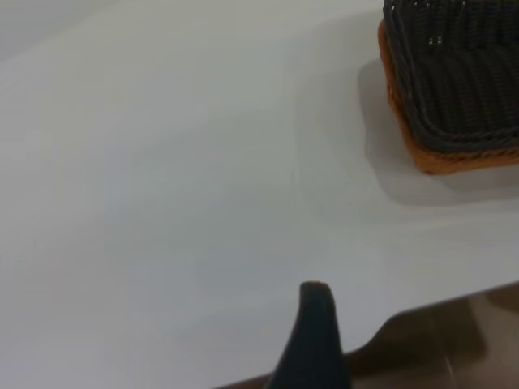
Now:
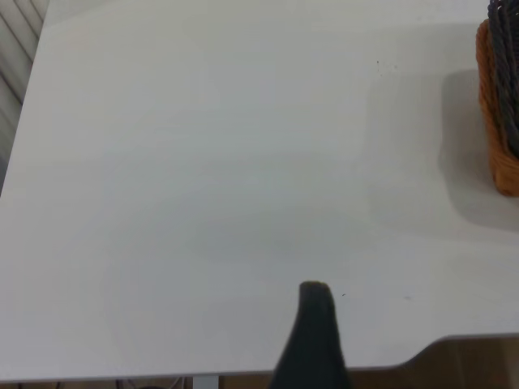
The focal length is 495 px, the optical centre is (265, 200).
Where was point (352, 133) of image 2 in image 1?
[284, 140]
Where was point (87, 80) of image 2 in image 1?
[20, 135]
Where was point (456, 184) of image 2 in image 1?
[384, 171]
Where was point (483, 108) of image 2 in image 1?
[393, 106]
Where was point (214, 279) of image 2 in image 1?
[185, 305]
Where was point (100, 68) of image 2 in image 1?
[31, 120]
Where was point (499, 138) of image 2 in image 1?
[411, 133]
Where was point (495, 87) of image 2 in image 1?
[400, 86]
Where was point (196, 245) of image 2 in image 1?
[162, 277]
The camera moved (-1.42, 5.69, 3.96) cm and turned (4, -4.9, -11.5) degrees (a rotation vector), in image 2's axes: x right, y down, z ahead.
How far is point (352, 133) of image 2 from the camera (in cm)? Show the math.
Match in image 1: (284, 140)
Lens distortion: small
Without the rotation = (284, 140) rotated by (-4, 4.9, 11.5) degrees = (334, 184)
Disparity in y = 184 - 133 = 51 px
Pixels from centre = 184 - 200 = -16 px
Depth = (focal length × move down - pixels from centre × move ahead) / disparity = (495 × 5.69 - (-16) × 3.96) / 51 = (2816.55 - (-63.36)) / 51 = 2879.91 / 51 = 56.5 cm
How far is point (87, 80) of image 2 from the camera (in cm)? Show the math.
Match in image 1: (20, 135)
Lens distortion: small
Without the rotation = (20, 135) rotated by (-4, 4.9, 11.5) degrees = (86, 130)
Disparity in y = 130 - 80 = 50 px
Pixels from centre = 130 - 200 = -70 px
Depth = (focal length × move down - pixels from centre × move ahead) / disparity = (495 × 5.69 - (-70) × 3.96) / 50 = (2816.55 - (-277.2)) / 50 = 3093.75 / 50 = 61.9 cm
